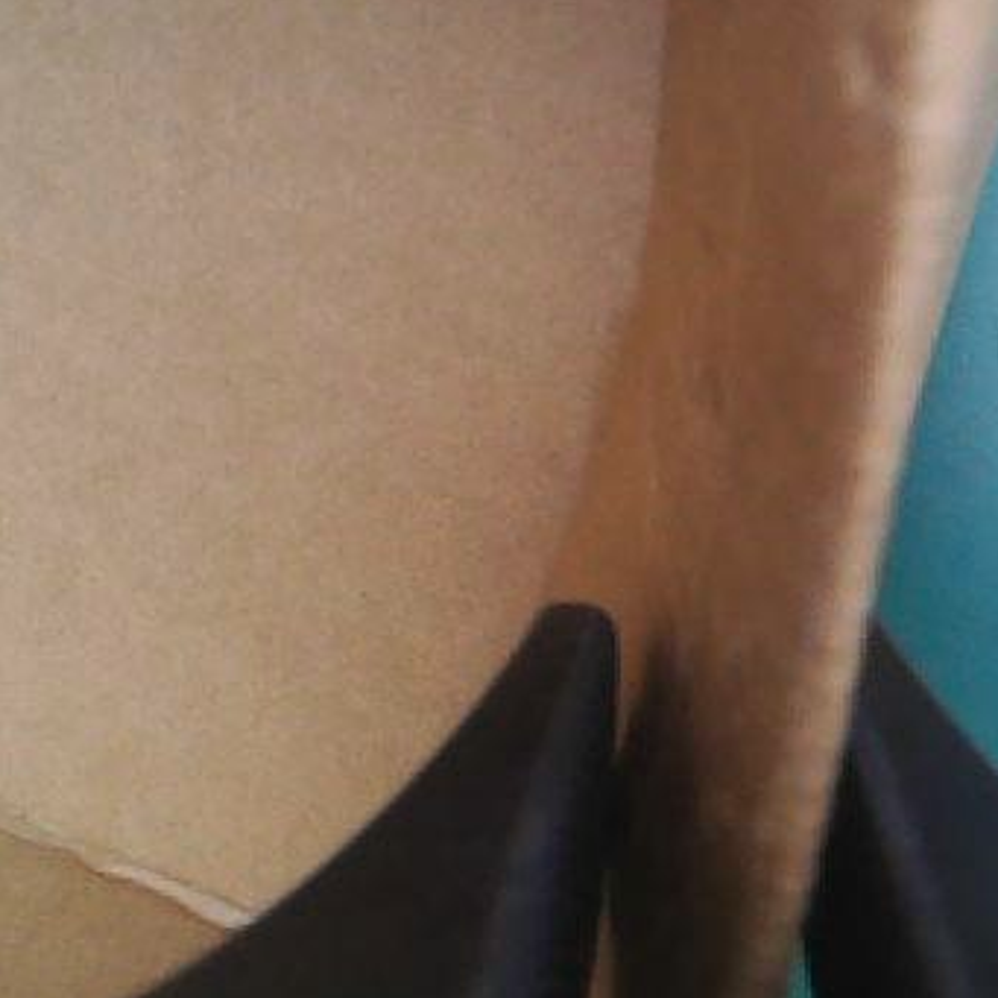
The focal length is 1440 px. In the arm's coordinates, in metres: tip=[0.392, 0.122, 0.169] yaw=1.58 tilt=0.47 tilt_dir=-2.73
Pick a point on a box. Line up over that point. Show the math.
Box: pixel (373, 159)
Going straight down, the gripper lands at: (816, 593)
Offset right in the image ≈ -0.056 m
Offset up in the image ≈ 0.059 m
Image right, in the arm's axes = (cos(yaw), sin(yaw)) = (cos(1.58), sin(1.58)) = (-0.009, 1.000)
Image up, in the arm's axes = (-sin(yaw), cos(yaw)) = (-1.000, -0.009)
Move = offset right · image right + offset up · image up = -0.056 · (-0.009, 1.000) + 0.059 · (-1.000, -0.009) = (-0.058, -0.057) m
Goal = tip + move = (0.392, 0.122) + (-0.058, -0.057) = (0.334, 0.065) m
Length of the move = √((-0.058)² + (-0.057)²) = 0.081 m
Already lined up (within 0.02 m)? 0.081 ≥ 0.02, so no
